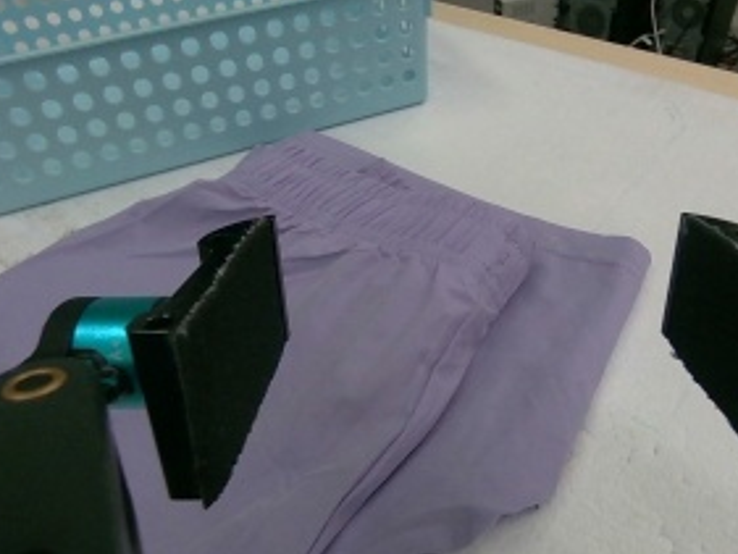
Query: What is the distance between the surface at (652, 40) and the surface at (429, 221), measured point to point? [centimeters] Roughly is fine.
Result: My estimate is 154 centimeters.
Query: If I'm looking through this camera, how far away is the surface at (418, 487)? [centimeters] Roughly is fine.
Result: 19 centimeters.
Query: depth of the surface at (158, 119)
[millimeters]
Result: It's 332 millimeters away.
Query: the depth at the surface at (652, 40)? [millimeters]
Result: Depth: 1476 millimeters.
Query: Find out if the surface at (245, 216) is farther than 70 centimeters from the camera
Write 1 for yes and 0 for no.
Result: 0
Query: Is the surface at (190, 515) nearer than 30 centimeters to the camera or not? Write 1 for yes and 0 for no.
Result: 1
